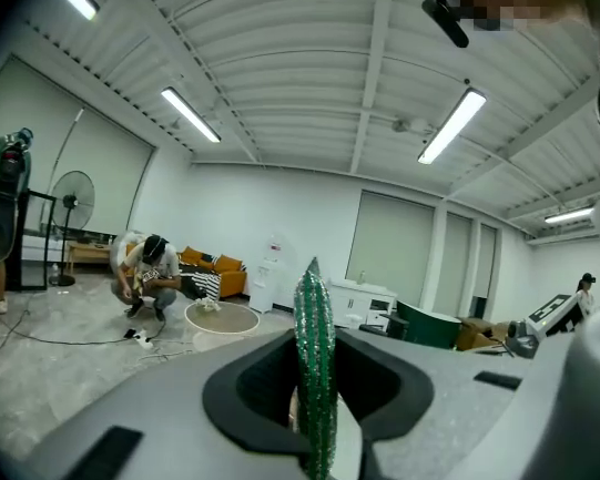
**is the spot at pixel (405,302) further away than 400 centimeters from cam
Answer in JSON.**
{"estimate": false}

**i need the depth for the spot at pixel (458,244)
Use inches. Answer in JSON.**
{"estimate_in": 99.4}

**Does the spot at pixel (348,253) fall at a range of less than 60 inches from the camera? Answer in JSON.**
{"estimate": false}

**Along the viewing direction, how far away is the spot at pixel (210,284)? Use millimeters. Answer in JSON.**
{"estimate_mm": 2471}

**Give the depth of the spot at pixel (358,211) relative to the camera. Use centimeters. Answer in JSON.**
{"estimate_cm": 299.9}

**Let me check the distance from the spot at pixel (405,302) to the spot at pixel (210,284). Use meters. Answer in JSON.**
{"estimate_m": 3.429}

